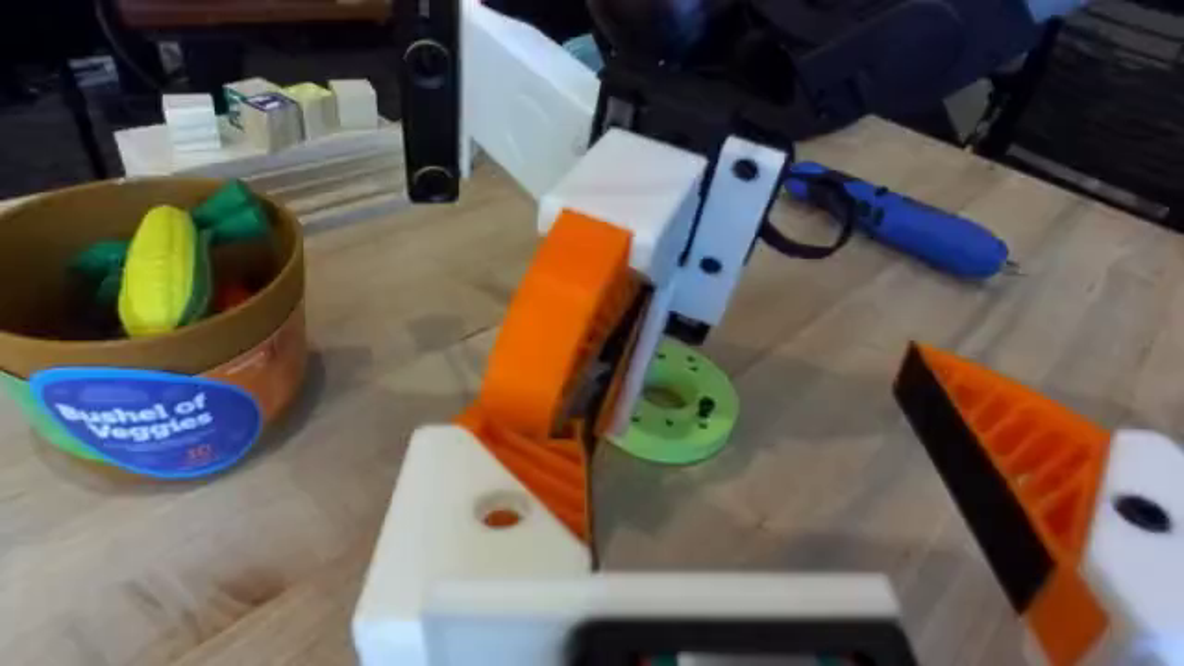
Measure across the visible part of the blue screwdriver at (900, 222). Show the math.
Real span ≈ 4.5 cm
Edge pixels: (892, 246), (910, 198)
Span in pixels = √((910 − 892)² + (246 − 198)²) = 51 px
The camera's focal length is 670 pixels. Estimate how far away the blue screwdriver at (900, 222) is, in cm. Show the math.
Distance from the camera = focal length × real span ÷ span in pixels = 670 × 4.5 ÷ 51 = 59.1 cm
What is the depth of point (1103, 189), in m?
1.504
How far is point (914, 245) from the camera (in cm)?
59.6
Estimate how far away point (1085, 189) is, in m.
1.529
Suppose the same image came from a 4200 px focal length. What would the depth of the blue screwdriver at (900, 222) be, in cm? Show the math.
Distance from the camera = focal length × real span ÷ span in pixels = 4200 × 4.5 ÷ 51 = 370.6 cm
